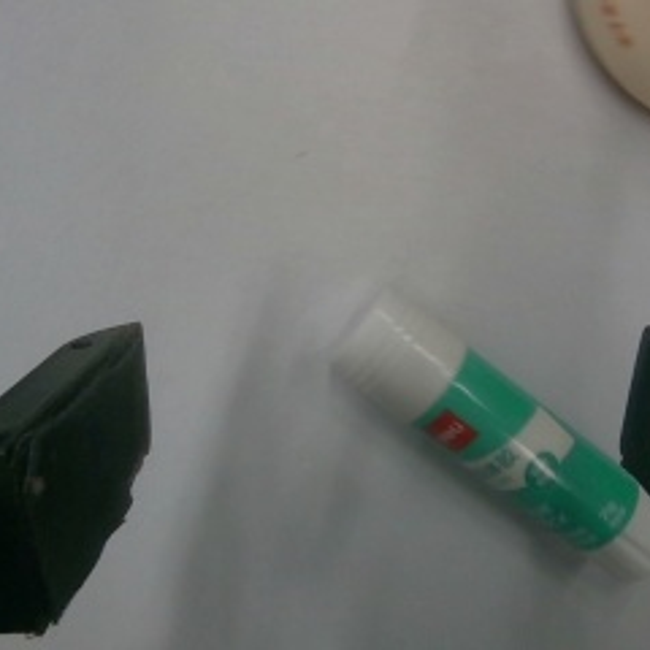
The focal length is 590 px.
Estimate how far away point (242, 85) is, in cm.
16.7
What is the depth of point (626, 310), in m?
0.176
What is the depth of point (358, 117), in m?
0.171
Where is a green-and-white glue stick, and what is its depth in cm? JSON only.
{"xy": [410, 364], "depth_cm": 13.8}
